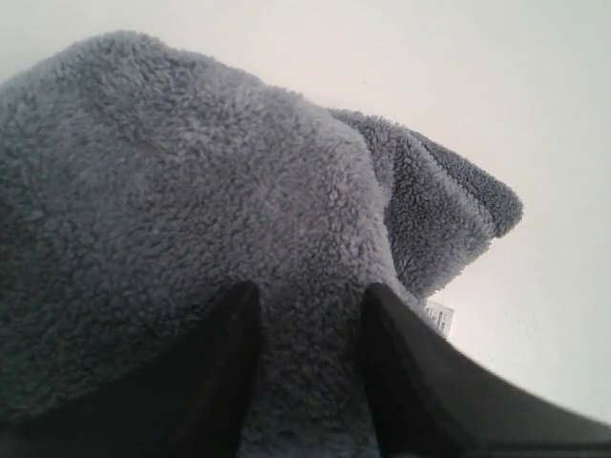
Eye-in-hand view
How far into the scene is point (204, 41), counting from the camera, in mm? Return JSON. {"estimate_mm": 226}
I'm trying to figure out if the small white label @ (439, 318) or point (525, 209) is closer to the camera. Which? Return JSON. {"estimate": "small white label @ (439, 318)"}
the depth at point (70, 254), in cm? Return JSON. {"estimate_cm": 11.7}
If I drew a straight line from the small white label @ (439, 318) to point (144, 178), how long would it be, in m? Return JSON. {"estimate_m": 0.081}
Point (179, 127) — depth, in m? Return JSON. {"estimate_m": 0.129}
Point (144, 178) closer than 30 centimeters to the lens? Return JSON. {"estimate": true}
